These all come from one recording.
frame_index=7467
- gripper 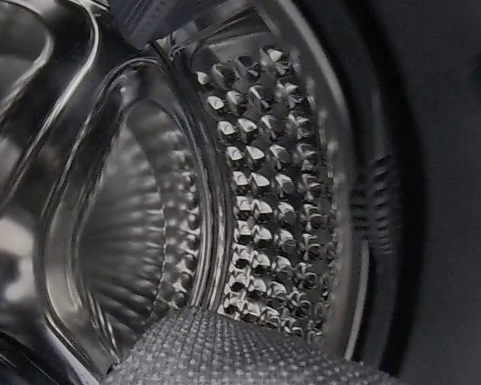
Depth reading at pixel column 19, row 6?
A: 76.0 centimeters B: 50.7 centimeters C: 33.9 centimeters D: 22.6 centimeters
D
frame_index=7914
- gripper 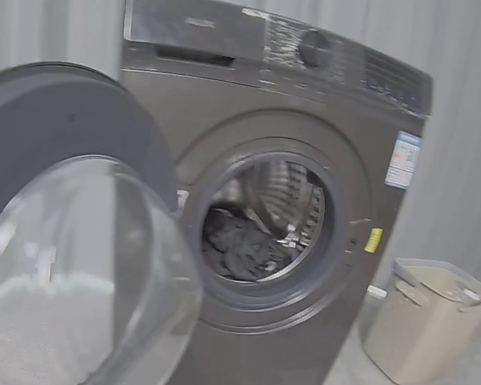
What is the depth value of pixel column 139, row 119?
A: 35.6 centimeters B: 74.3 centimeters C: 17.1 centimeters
A
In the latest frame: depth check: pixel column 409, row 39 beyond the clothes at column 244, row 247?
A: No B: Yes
B
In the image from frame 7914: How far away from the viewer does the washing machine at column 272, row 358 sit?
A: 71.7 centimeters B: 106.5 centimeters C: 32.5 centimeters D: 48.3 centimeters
A
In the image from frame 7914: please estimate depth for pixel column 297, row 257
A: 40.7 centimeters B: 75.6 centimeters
B
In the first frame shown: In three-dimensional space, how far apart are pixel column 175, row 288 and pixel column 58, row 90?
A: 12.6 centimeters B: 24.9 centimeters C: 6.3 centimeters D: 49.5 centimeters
B
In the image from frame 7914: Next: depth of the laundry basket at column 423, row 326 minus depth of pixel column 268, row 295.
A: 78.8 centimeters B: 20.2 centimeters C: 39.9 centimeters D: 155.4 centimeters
B
